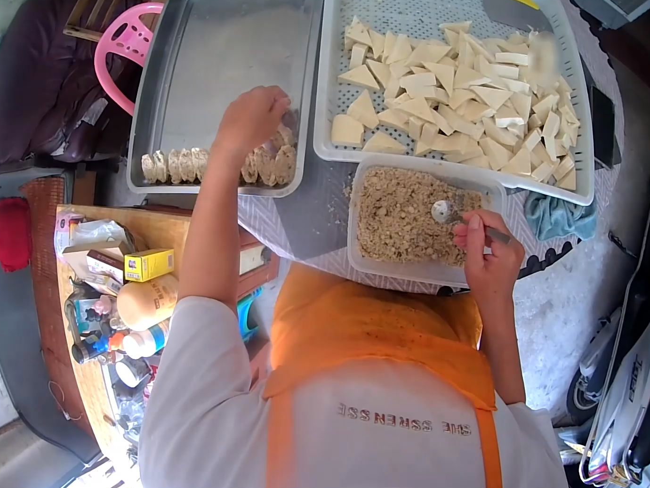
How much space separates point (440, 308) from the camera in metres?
0.44

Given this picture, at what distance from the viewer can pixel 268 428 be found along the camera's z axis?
176 mm

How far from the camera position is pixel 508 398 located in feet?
0.99

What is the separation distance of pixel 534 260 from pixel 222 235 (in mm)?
480

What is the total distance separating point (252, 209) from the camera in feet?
1.49

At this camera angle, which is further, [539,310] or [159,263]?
[539,310]

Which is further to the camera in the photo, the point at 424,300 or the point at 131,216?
the point at 131,216

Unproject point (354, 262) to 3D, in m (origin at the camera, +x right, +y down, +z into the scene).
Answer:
(0.037, 0.024, 0.366)

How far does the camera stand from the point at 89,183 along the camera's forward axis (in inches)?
40.52

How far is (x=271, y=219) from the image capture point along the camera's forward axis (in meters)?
0.45

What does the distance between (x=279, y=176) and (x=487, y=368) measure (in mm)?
373

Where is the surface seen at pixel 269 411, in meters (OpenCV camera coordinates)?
(-0.042, 0.127, 0.193)

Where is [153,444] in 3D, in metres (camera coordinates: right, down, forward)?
(-0.122, 0.139, 0.141)

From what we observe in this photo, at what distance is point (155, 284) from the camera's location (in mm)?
553

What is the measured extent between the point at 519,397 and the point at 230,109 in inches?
22.18

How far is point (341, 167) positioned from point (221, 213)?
0.641ft

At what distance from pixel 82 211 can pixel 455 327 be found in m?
1.08

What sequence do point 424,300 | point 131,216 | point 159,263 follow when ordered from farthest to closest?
point 131,216, point 159,263, point 424,300

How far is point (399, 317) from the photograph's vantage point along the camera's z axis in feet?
1.25

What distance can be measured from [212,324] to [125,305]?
0.37 m

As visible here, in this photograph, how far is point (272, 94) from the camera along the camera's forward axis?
1.138ft

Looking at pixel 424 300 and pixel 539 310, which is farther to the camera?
pixel 539 310

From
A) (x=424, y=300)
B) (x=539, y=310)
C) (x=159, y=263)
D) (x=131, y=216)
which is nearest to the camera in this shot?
(x=424, y=300)
